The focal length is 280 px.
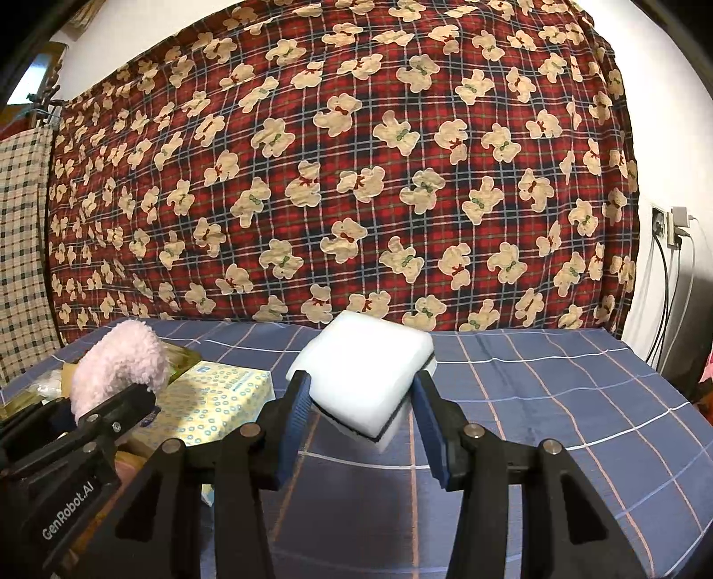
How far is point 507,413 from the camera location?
0.243 metres

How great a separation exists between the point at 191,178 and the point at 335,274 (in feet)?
1.081

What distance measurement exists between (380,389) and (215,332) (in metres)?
0.438

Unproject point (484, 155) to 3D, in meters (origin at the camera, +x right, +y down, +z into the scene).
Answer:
(0.205, -0.250, 0.368)

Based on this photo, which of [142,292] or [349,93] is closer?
[349,93]

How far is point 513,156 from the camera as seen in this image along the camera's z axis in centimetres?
35.8

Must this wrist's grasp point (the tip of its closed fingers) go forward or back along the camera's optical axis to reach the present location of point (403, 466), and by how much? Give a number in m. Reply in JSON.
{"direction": "forward", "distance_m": 0.065}

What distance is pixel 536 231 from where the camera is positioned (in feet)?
1.272

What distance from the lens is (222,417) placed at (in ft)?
0.561

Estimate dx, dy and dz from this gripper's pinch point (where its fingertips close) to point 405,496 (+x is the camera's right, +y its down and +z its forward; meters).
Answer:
(0.033, 0.103, 0.035)

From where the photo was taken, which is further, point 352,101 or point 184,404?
point 352,101

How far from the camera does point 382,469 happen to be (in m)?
0.192

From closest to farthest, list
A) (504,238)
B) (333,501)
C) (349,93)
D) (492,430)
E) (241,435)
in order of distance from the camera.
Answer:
(241,435) → (333,501) → (492,430) → (349,93) → (504,238)

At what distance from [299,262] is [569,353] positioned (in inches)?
18.69

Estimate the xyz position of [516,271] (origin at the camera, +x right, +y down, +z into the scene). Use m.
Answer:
(0.272, -0.061, 0.418)

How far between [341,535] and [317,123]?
0.491m

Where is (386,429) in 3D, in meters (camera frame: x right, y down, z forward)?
(0.011, 0.050, 0.103)

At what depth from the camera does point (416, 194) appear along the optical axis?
15.52 inches

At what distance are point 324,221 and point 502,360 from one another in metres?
0.342

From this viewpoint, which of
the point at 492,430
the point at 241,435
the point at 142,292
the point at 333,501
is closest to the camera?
the point at 241,435

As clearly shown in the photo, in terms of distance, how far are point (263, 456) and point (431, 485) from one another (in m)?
0.163

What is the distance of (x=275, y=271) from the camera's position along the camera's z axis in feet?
1.471

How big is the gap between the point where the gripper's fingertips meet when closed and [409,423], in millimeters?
147

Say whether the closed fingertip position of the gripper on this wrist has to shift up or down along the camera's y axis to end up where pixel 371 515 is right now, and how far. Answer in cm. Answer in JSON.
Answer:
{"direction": "down", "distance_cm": 10.8}

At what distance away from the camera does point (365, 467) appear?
7.63 inches

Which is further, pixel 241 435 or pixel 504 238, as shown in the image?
pixel 504 238

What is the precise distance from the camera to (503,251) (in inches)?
16.23
